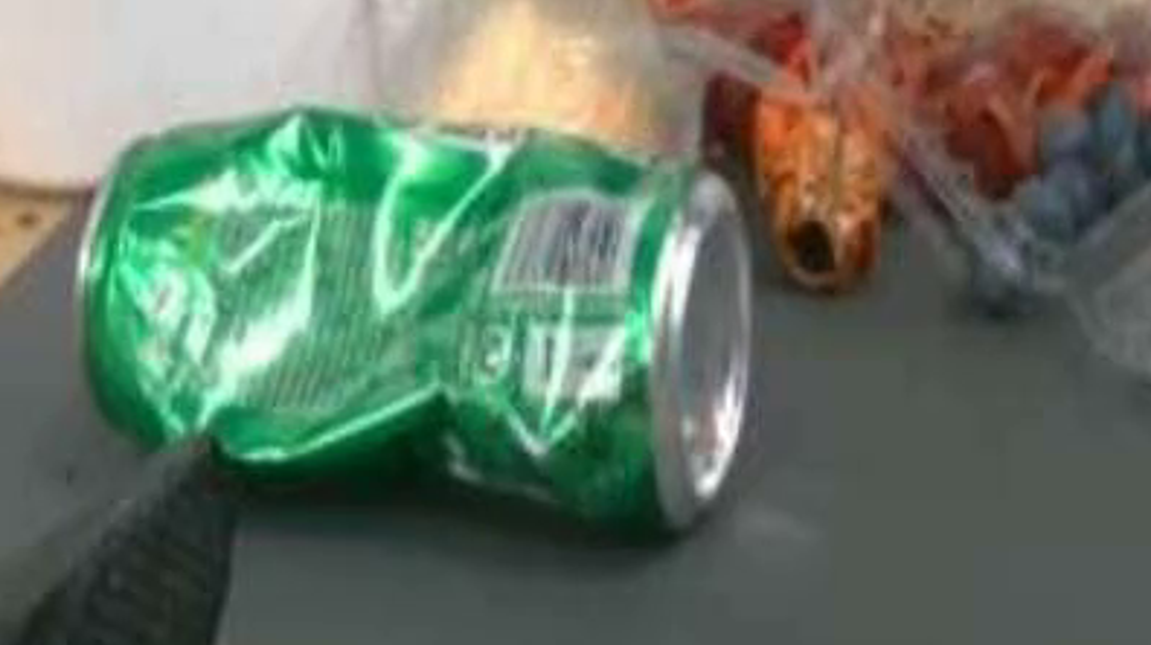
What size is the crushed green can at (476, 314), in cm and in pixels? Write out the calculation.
True size ≈ 14.5 cm
Endpoints: (81, 251), (750, 358)
Size in the image = √((750 − 81)² + (358 − 251)²) = 678 px
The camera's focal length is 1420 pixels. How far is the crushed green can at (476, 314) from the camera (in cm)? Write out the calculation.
Depth = focal length × true size / size in the image = 1420 × 14.5 / 678 = 30.4 cm
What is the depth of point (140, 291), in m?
0.301
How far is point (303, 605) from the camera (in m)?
0.278
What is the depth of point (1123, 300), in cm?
35.1
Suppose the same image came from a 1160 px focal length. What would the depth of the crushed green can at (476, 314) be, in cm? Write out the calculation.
Depth = focal length × true size / size in the image = 1160 × 14.5 / 678 = 24.8 cm
